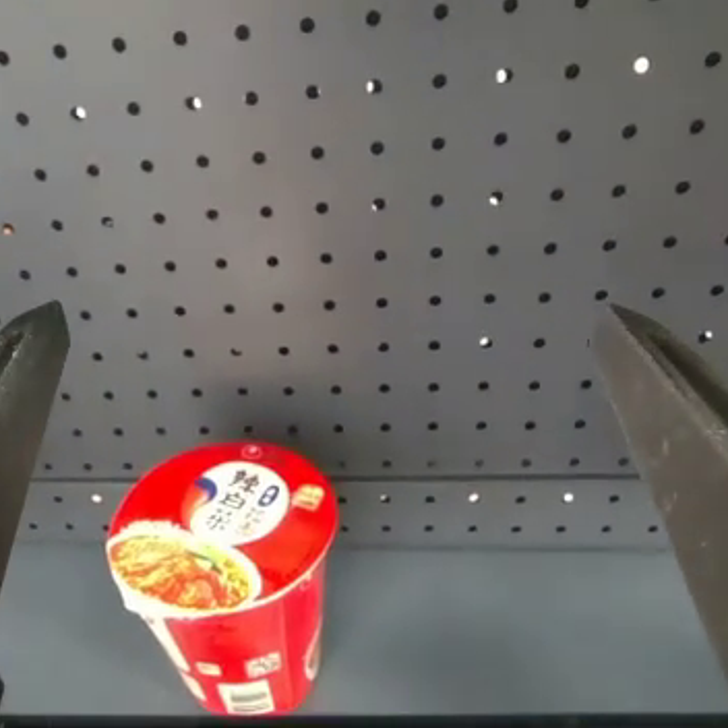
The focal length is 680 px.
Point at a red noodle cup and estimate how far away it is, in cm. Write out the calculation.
Location: (224, 522)
Opposite edges: (109, 561), (320, 589)
Size in pixels = sqrt((320 - 109)^2 + (589 - 561)^2) = 213 px
Real size: about 8.8 cm
Distance from the camera = focal length * real size / size in pixels = 680 * 8.8 / 213 = 28.1 cm
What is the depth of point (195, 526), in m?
0.293
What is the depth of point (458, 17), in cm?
25.4
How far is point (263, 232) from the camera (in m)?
0.308
